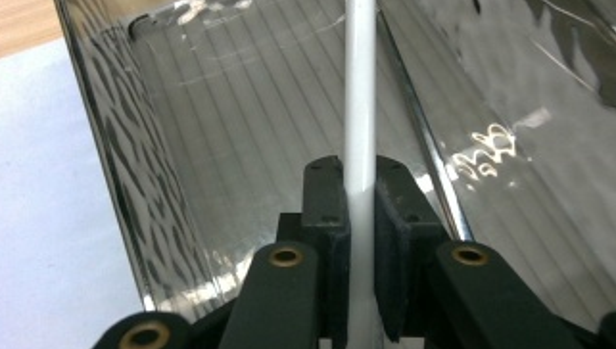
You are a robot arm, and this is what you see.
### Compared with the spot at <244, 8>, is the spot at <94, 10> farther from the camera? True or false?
False

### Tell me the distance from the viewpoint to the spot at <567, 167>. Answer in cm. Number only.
16.4

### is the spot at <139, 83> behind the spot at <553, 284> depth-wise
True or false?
True

